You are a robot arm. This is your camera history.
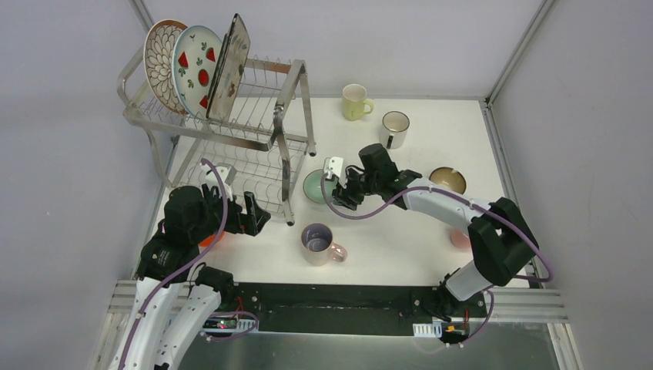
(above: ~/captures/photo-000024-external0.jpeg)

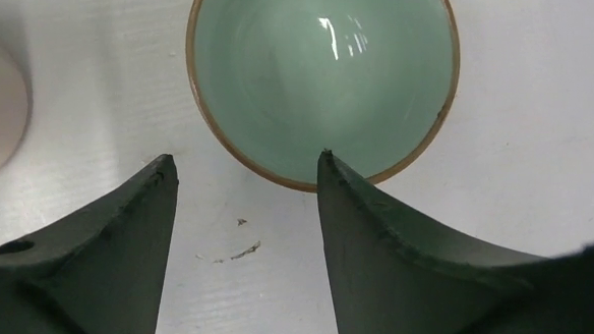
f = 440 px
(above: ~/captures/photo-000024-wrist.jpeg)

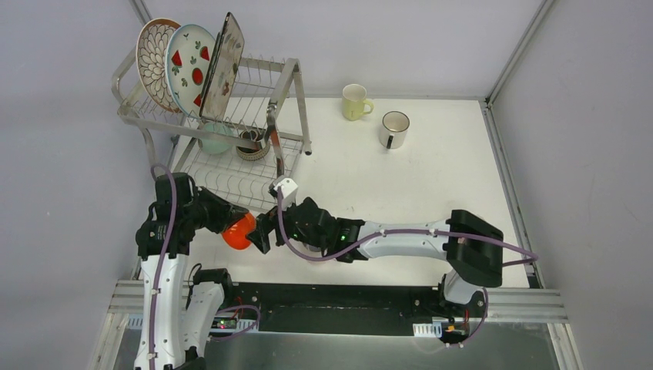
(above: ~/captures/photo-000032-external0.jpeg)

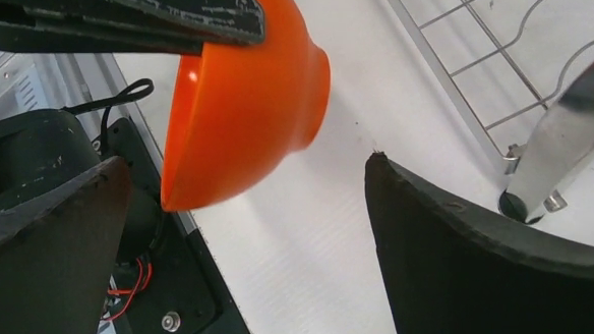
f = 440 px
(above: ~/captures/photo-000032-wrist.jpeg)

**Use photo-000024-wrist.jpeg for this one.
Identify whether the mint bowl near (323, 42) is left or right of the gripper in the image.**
right

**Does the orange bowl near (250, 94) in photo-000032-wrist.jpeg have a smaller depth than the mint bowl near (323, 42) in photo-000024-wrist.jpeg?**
yes

